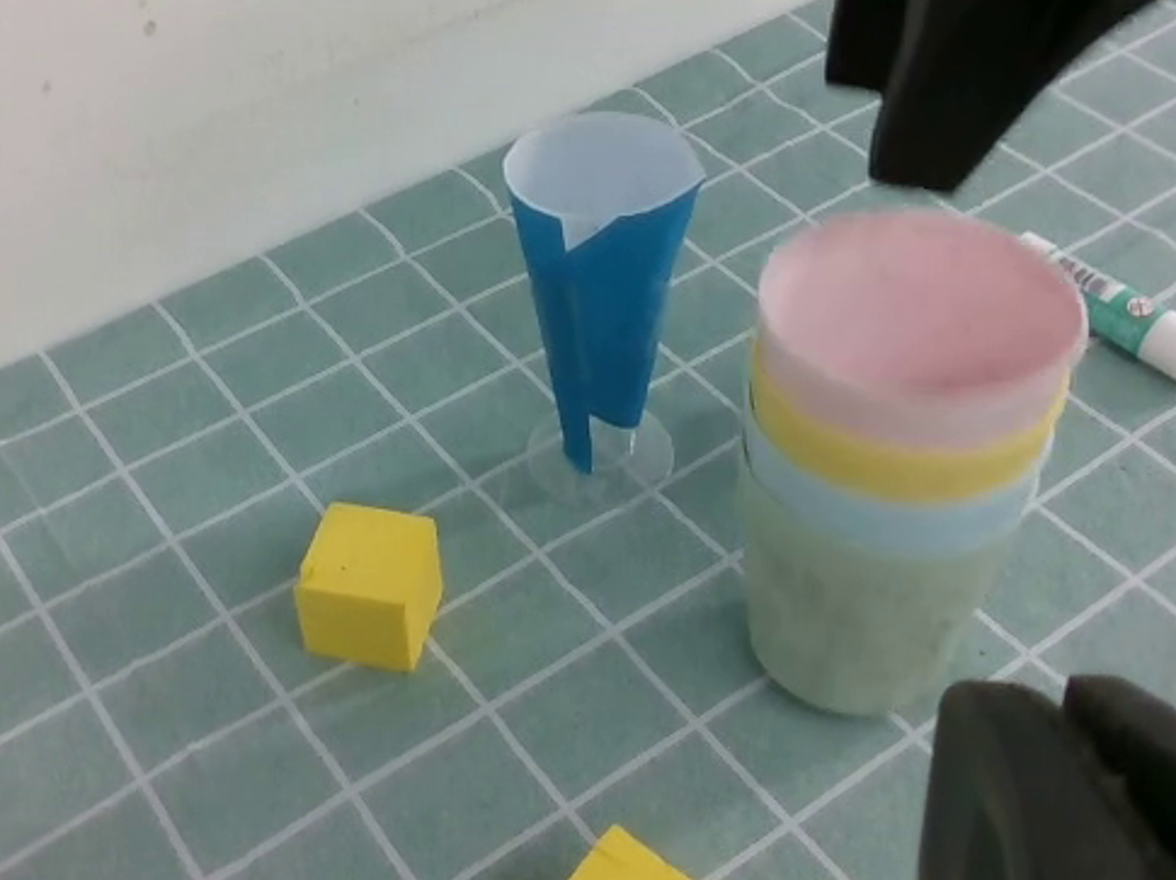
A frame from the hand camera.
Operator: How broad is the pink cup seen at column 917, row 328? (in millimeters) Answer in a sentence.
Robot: In reality, the pink cup seen at column 917, row 328 is 74 mm wide.
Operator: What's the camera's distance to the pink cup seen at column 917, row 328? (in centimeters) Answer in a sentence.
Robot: From the lens, the pink cup seen at column 917, row 328 is about 35.3 cm away.
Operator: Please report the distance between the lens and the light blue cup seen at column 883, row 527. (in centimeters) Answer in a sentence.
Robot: From the viewpoint of this photo, the light blue cup seen at column 883, row 527 is 36.7 cm away.
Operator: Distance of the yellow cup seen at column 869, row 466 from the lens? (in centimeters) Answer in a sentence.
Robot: The range from the camera to the yellow cup seen at column 869, row 466 is 35.4 cm.
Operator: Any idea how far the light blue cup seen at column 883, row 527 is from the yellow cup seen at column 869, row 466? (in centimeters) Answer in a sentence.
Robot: A string stretched from the light blue cup seen at column 883, row 527 to the yellow cup seen at column 869, row 466 would measure 2.1 cm.
